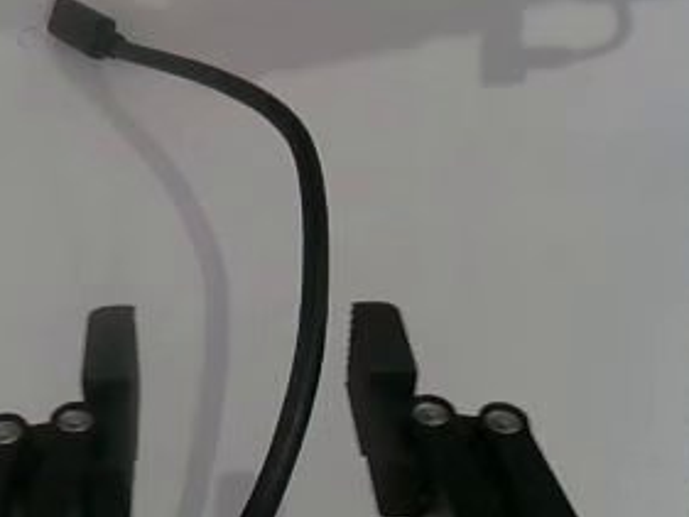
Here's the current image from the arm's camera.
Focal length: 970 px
Can you tell how far the surface at [256, 55] is from the camera, in centimeters? Answer in JSON.

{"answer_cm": 31}

how much deeper in the frame is the surface at [258, 18] than the surface at [207, 354]
(Unit: centimeters) Answer in JSON.

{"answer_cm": 6}

What's the camera's distance to the surface at [261, 138], in centimeters? Answer in JSON.

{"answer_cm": 29}

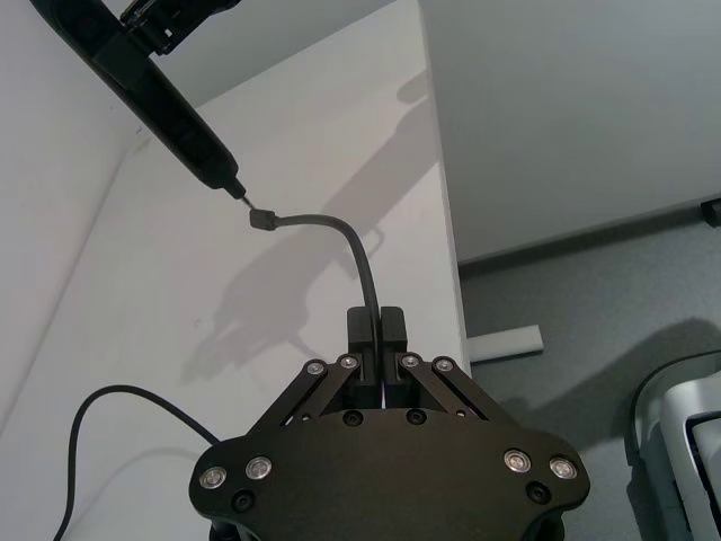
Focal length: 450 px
Can you tell how far the surface at [575, 64] is from the camera, in centimeters? Answer in JSON.

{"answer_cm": 85}

how much deeper in the frame is the surface at [445, 18] than the surface at [288, 339]
(Unit: centimeters) Answer in JSON.

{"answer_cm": 41}

What's the camera's distance to the surface at [539, 225], in centimeters? Answer in JSON.

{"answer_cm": 119}

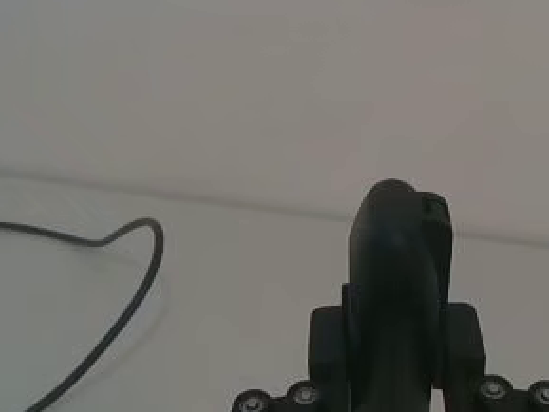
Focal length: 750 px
Can you tell how far the surface at [25, 344] is from the camera, in centimeters? Answer in JSON.

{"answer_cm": 45}

how much deeper in the frame is the surface at [109, 14] than the surface at [217, 316]
(Unit: centimeters) Answer in JSON.

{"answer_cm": 11}

What's the camera's distance to the surface at [160, 97], in centimeters? Answer in JSON.

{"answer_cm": 59}

